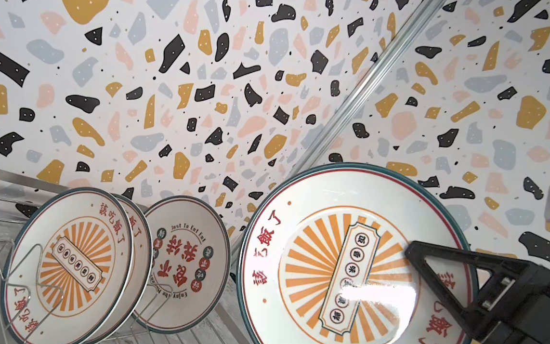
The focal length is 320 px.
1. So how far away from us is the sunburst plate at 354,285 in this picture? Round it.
Somewhere near 30 cm.
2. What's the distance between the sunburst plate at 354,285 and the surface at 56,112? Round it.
Close to 46 cm.
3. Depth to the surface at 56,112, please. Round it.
Close to 44 cm.
